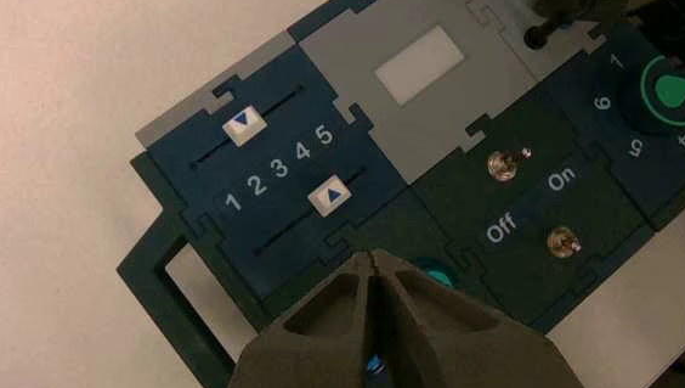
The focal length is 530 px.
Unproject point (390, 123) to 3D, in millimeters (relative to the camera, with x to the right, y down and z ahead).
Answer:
(26, -39, 290)

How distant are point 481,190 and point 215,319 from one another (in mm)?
185

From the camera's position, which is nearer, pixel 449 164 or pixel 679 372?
pixel 449 164

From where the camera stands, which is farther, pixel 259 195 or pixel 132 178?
pixel 132 178

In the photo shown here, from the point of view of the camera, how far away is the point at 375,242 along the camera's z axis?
282mm

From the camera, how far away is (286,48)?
0.288 meters

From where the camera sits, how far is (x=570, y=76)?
1.007 ft

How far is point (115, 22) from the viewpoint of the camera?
1.192 ft

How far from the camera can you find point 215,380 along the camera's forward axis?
10.36 inches

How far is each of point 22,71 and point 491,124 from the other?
31.0 centimetres

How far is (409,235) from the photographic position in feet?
0.932

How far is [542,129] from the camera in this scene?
301 millimetres

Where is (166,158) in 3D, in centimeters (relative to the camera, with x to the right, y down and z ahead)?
(-9.1, -1.8, 27.2)

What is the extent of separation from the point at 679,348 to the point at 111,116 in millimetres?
441

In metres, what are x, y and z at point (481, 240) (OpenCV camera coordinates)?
(0.076, 0.025, 0.289)

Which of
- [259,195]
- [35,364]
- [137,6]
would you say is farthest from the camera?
[137,6]

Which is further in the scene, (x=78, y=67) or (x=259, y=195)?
(x=78, y=67)

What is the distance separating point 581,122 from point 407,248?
12.7 cm

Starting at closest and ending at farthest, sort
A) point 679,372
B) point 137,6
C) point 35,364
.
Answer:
1. point 35,364
2. point 137,6
3. point 679,372

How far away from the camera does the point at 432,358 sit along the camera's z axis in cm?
8.1

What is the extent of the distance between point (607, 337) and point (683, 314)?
0.063 meters

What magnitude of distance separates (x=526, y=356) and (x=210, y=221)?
8.46 inches

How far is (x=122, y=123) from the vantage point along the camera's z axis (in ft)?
1.170
